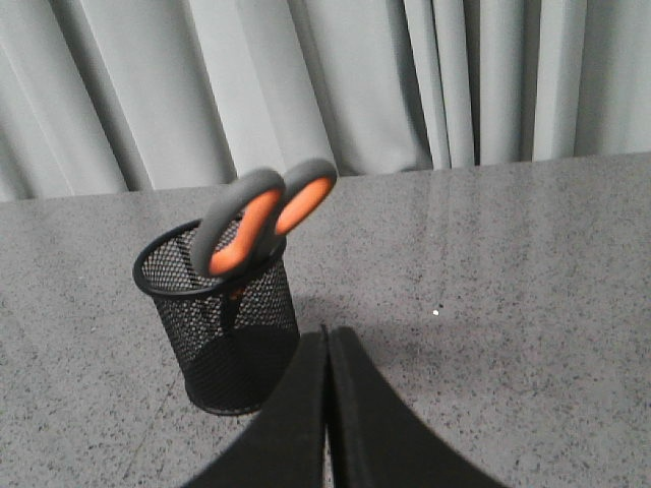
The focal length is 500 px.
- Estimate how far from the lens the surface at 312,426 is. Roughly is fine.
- About 75 mm
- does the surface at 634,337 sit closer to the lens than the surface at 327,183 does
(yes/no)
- No
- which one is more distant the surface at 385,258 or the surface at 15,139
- The surface at 15,139
